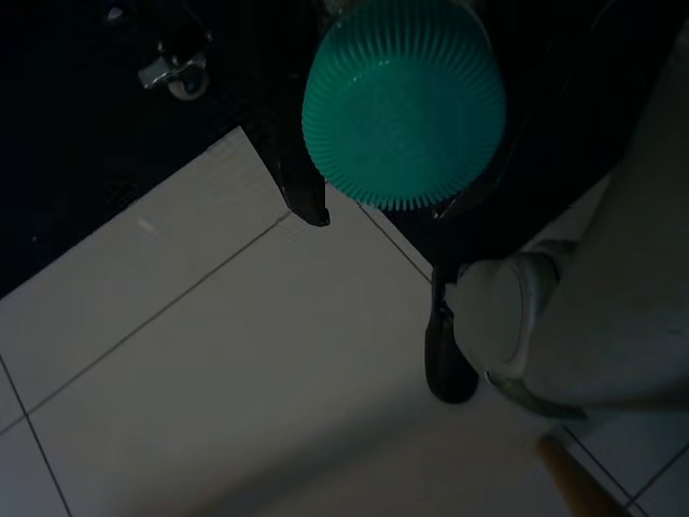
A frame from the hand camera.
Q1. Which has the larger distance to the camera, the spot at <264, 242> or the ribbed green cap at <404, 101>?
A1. The spot at <264, 242>.

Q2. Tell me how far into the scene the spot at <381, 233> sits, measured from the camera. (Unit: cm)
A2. About 67.2 centimetres.

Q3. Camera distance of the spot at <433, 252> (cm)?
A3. About 65.4 centimetres.

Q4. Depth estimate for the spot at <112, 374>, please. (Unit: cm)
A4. About 66.1 centimetres.

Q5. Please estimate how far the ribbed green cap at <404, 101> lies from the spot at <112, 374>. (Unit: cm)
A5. About 73.1 centimetres.

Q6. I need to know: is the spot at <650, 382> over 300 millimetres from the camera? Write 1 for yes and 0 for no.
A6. 0

